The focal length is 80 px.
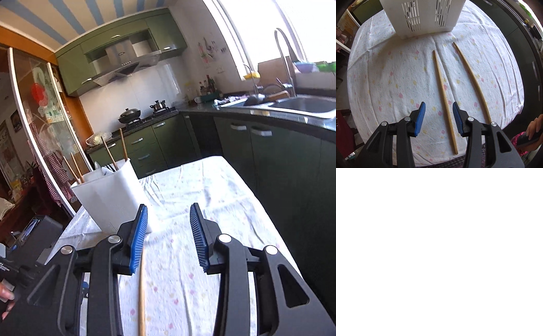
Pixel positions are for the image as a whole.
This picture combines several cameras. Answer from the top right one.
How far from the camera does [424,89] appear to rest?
0.472ft

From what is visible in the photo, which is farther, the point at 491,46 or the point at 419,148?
the point at 491,46

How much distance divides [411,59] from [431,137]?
161 millimetres

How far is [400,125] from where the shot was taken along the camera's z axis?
6.4 cm

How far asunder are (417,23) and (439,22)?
1.76 inches

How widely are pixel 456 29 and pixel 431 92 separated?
0.17m

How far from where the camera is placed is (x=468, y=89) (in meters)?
0.15

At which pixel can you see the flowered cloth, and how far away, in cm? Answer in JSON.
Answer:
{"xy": [394, 77], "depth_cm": 14.0}

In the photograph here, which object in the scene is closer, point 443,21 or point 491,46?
point 443,21

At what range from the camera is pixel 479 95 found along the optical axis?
5.98 inches

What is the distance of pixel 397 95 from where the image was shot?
13.8 centimetres

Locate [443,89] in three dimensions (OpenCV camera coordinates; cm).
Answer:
(0.8, 0.8, 14.5)

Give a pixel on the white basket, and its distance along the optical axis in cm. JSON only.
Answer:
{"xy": [425, 16], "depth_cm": 10.3}

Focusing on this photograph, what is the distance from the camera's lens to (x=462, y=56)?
0.505 feet

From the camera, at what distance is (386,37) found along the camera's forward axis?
0.485 ft

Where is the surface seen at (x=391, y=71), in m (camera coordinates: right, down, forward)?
(-0.097, -0.027, 0.142)

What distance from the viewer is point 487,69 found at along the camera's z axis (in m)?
0.16

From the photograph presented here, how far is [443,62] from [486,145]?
0.491 ft
